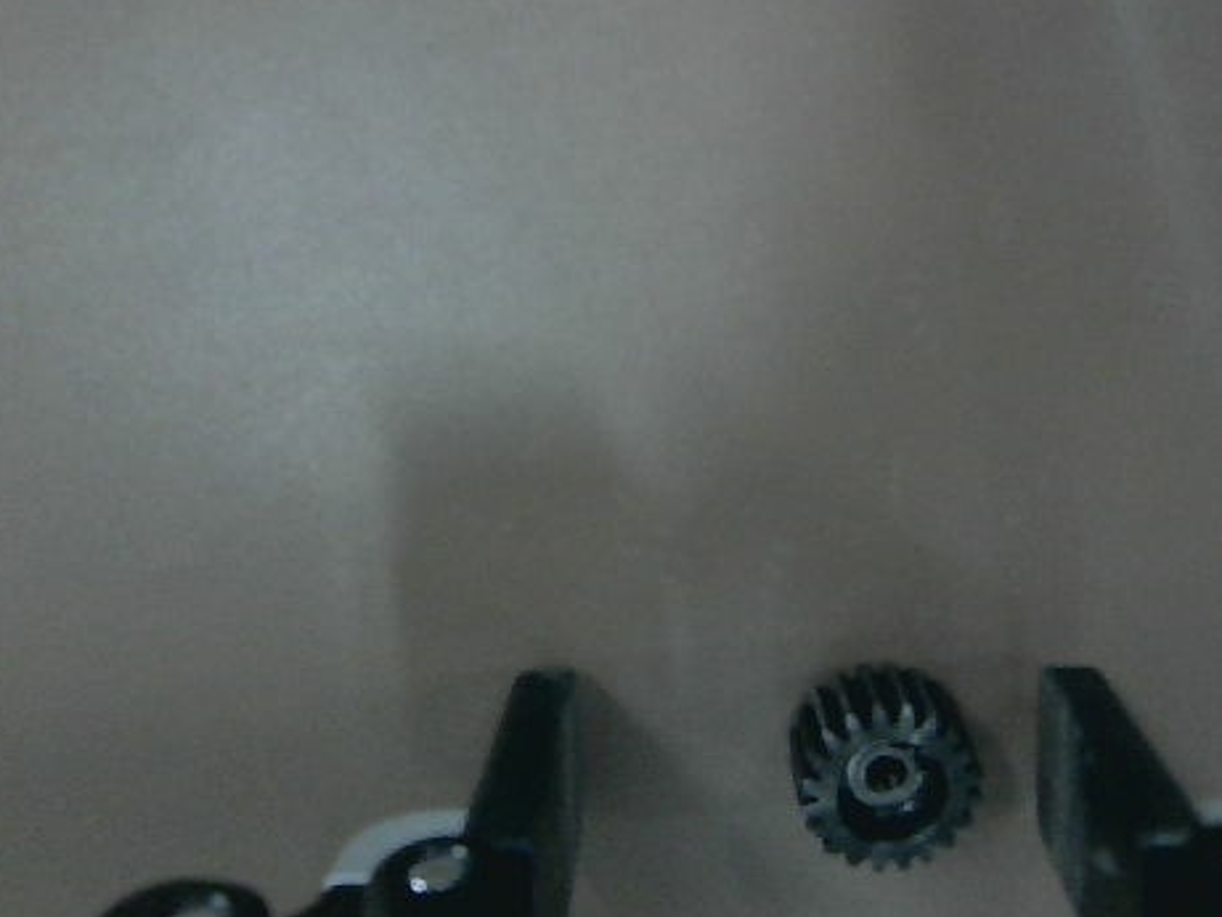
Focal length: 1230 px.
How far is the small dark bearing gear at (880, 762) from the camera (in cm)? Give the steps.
Physical size: about 2.3 cm
Edge pixels: (847, 675), (917, 858)
Size in pixels = sqrt((917 - 847)^2 + (858 - 675)^2) = 196 px
Distance = focal length * physical size / size in pixels = 1230 * 2.3 / 196 = 14.4 cm
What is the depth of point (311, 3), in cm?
13.4
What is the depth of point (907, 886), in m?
0.16
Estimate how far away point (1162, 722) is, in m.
0.16
